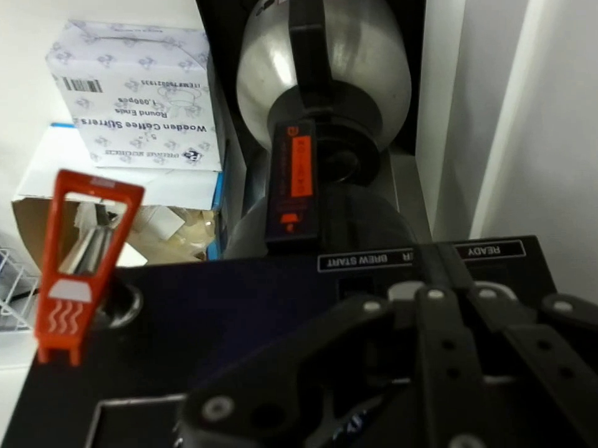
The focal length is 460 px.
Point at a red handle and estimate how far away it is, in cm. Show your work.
Pixel: (71, 293)
Opposite edges: (64, 350), (101, 178)
Size in the image = √((101 − 64)² + (350 − 178)²) = 176 px
Actual size ≈ 5.7 cm
Distance = focal length × actual size ÷ size in the image = 460 × 5.7 ÷ 176 = 14.9 cm
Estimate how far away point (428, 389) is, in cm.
8.4
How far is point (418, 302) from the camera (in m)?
0.125
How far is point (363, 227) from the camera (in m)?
0.265
